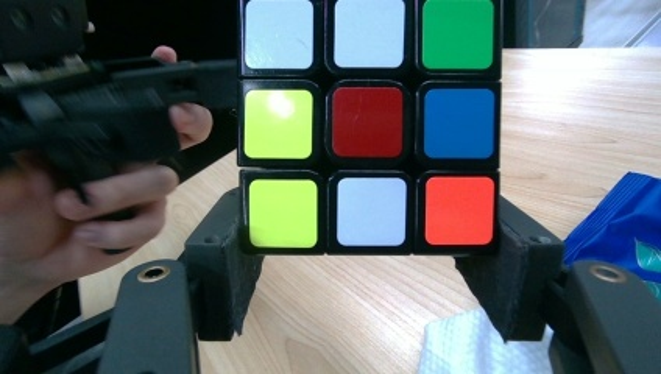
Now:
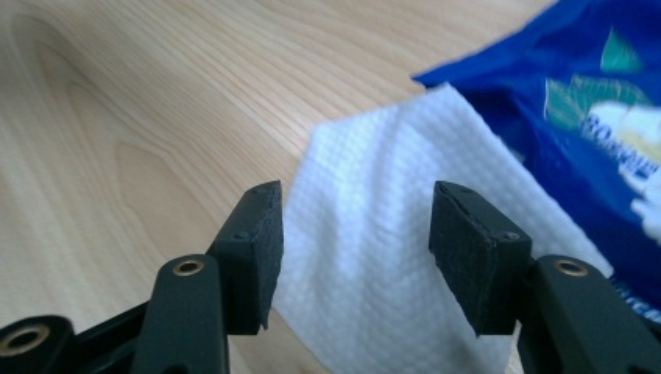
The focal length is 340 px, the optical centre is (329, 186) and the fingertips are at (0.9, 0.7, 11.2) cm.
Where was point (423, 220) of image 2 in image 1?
out of view
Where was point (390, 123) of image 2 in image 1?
[483, 322]
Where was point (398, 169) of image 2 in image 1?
[497, 361]
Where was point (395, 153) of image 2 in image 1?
[492, 349]
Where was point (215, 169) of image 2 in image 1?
[358, 358]
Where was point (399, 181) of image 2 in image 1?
[500, 370]
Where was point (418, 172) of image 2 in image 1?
[513, 362]
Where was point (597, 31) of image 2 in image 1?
[626, 241]
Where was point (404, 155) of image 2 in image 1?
[499, 350]
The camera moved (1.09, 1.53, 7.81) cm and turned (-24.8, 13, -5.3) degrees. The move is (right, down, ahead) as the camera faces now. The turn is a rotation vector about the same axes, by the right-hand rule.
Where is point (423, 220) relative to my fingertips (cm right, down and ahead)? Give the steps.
Match in image 1: out of view, so can't triangulate
Estimated depth ≈ 10.2 cm
Right of the camera = (x - centre x) × depth / focal length = (423 - 329) × 10.2 / 340 = 2.8 cm
Down from the camera = (y - centre y) × depth / focal length = (220 - 186) × 10.2 / 340 = 1.0 cm
Offset = (right, down, depth) - fingertips = (2.8, 1.0, 10.2) - (0.9, 0.7, 11.2) = (1.9, 0.3, -1.0) cm
Would the fingertips close on that exact spot? yes
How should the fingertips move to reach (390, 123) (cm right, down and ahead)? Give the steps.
Match in image 1: (483, 322)
Lens distortion: small
Without the rotation = (483, 322) rotated by (24.8, -13, 5.3) degrees = (384, 173)
Shift in y = 173 - 123 = 50 px
Pixels from centre = 173 - 186 = -13 px
Depth = (focal length × move down - pixels from centre × move ahead) / shift = (340 × 1.53 - (-13) × 7.81) / 50 = (520.2 - (-101.53)) / 50 = 621.73 / 50 = 12.4 cm
Right of the camera = (x - centre x) × depth / focal length = (390 - 329) × 12.4 / 340 = 2.2 cm
Down from the camera = (y - centre y) × depth / focal length = (123 - 186) × 12.4 / 340 = -2.3 cm
Offset = (right, down, depth) - fingertips = (2.2, -2.3, 12.4) - (0.9, 0.7, 11.2) = (1.3, -3.0, 1.2) cm
Would the fingertips close on that exact spot? no
